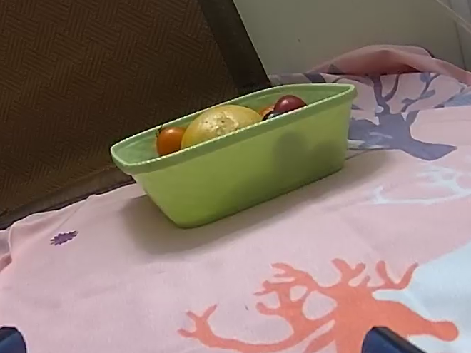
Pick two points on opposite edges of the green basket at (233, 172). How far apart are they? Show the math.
Real size ~ 15.0 cm
Edge pixels: (144, 188), (350, 114)
Size in the image = sqrt((350 - 144)**2 + (188 - 114)**2) = 219 px
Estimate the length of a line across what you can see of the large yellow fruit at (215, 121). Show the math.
Real size ~ 5.1 cm
Edge pixels: (184, 133), (251, 109)
Size in the image = sqrt((251 - 184)**2 + (133 - 109)**2) = 71 px
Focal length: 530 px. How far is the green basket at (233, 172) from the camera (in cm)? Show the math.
Distance from the camera = focal length * real size / size in the image = 530 * 15.0 / 219 = 36.3 cm
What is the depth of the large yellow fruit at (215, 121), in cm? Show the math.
Distance from the camera = focal length * real size / size in the image = 530 * 5.1 / 71 = 38.1 cm
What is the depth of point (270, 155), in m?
0.344
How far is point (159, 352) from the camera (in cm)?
23.2
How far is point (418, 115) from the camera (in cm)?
41.4
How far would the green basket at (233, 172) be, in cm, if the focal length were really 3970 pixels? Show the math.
Distance from the camera = focal length * real size / size in the image = 3970 * 15.0 / 219 = 271.9 cm
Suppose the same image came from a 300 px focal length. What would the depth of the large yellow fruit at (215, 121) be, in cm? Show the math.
Distance from the camera = focal length * real size / size in the image = 300 * 5.1 / 71 = 21.5 cm
